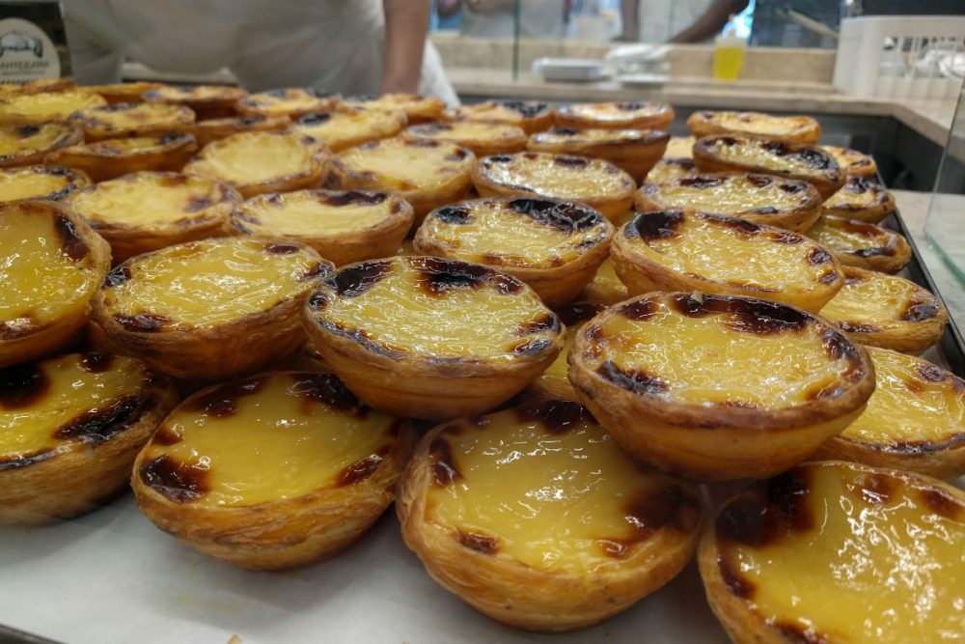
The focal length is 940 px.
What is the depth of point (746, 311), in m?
0.253
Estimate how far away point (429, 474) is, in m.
0.238
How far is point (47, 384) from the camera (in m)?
0.283
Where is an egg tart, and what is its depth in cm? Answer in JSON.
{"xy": [717, 382], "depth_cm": 22.9}
